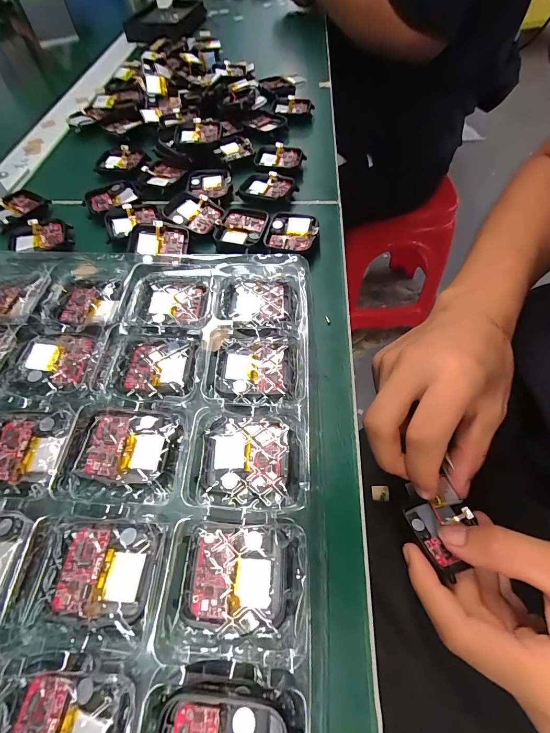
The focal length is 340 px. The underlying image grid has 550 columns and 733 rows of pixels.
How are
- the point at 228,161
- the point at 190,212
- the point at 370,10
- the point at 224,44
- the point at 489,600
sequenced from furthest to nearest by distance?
the point at 224,44 → the point at 370,10 → the point at 228,161 → the point at 190,212 → the point at 489,600

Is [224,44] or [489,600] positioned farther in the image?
[224,44]

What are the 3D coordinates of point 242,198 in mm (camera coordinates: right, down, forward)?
(-28, -142, 282)

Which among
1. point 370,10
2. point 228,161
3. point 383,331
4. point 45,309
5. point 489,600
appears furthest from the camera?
point 383,331

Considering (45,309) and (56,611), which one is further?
(45,309)

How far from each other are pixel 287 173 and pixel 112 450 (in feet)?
0.86

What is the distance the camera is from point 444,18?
419 mm

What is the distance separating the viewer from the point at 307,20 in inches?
22.44

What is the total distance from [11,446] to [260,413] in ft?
0.41

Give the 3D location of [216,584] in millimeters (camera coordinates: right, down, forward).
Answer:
(-24, 89, 137)

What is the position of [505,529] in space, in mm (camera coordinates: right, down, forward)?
(122, 86, 177)

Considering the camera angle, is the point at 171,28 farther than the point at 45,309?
Yes

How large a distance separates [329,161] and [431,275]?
689 millimetres

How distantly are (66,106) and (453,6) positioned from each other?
484mm

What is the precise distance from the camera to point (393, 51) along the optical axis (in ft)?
1.75

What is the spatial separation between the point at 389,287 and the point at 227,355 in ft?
3.73

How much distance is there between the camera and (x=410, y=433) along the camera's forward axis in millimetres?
186

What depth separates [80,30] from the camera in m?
1.09

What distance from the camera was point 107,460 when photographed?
0.531 ft

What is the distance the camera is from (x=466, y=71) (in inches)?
22.04

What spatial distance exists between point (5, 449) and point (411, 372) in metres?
0.22

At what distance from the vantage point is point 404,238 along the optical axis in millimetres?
813

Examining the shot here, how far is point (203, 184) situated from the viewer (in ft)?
0.95
